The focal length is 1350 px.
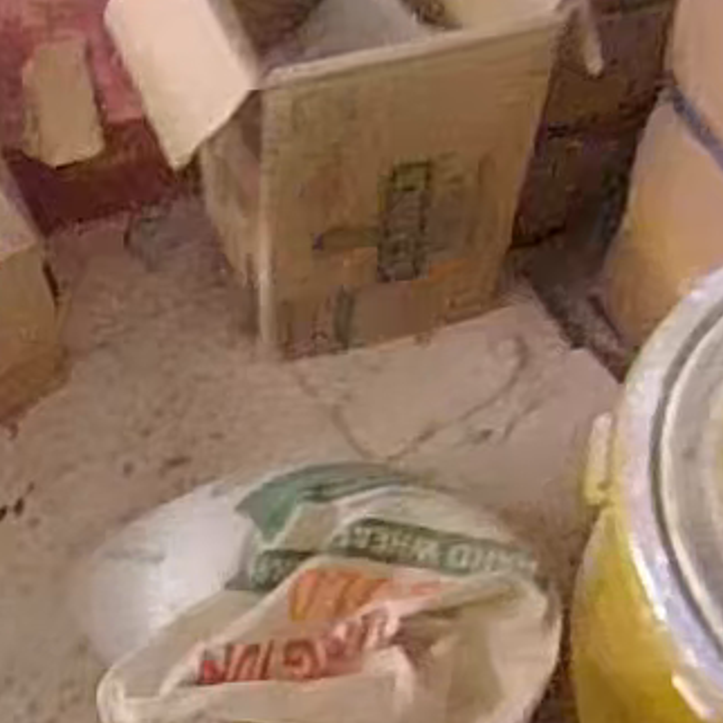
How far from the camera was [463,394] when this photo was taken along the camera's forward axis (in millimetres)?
1559

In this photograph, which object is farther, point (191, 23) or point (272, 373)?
point (272, 373)

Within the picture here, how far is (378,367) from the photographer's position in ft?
5.149

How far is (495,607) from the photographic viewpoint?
113.0 centimetres

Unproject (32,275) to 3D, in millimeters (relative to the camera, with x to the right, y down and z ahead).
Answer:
(-353, -93, 1432)

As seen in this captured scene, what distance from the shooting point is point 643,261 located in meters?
1.485

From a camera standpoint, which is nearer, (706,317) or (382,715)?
(706,317)

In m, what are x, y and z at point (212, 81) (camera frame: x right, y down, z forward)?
(-0.131, -0.244, 1.174)

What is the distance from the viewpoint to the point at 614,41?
1.327 meters

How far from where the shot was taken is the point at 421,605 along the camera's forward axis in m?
1.127

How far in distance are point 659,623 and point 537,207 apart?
68.9cm

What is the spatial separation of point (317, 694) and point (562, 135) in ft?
2.054

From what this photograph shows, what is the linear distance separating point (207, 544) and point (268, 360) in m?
0.367

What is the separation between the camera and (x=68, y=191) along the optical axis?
1543 millimetres

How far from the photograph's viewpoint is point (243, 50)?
118.1cm

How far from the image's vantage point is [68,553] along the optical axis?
142.9cm

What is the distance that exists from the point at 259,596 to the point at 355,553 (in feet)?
0.321

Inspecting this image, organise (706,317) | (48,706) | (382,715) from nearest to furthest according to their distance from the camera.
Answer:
(706,317), (382,715), (48,706)

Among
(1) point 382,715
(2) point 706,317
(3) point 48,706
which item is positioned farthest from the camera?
(3) point 48,706

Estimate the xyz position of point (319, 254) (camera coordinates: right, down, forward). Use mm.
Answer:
(-45, -114, 1439)

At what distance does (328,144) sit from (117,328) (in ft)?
1.299

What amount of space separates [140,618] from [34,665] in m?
0.207

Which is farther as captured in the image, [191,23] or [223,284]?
[223,284]
